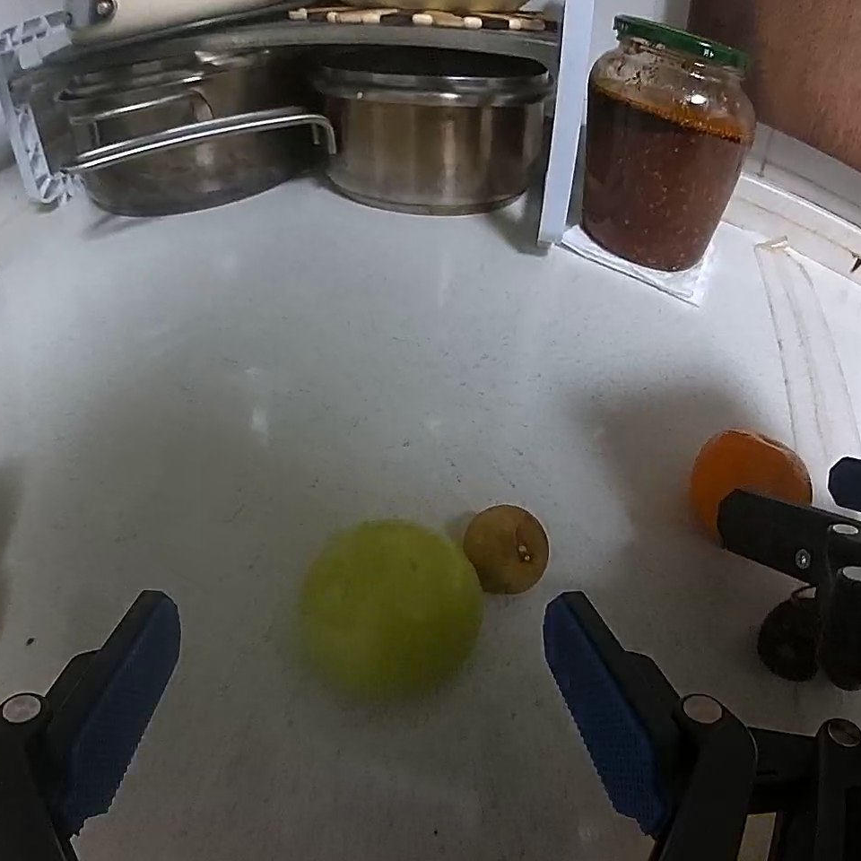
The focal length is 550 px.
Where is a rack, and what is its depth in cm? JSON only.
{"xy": [277, 30], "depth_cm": 23.1}
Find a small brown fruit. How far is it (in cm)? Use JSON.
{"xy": [506, 547], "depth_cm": 15.2}
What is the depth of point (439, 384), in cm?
22.5
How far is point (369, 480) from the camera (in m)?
0.19
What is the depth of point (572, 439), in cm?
20.4
